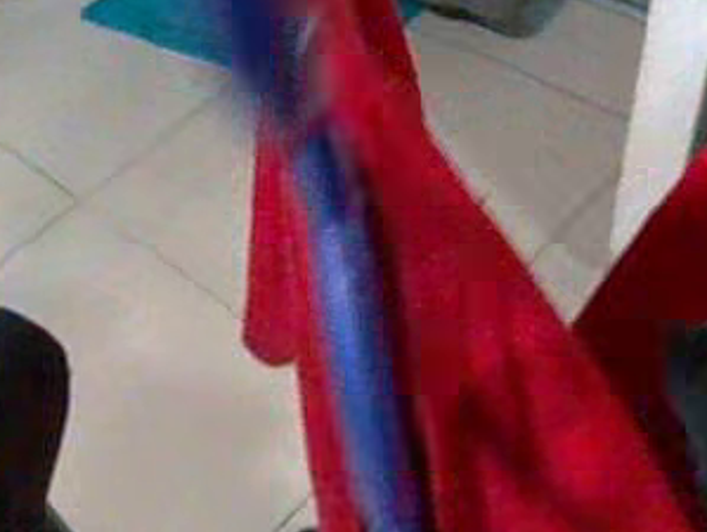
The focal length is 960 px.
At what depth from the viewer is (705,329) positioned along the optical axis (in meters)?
0.10

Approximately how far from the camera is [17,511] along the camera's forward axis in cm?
8.0

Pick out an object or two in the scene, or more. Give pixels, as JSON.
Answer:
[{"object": "blue hanger wire", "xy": [346, 306]}]

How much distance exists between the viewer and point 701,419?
0.10 m

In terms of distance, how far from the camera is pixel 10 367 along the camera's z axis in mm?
87

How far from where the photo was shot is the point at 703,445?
99mm
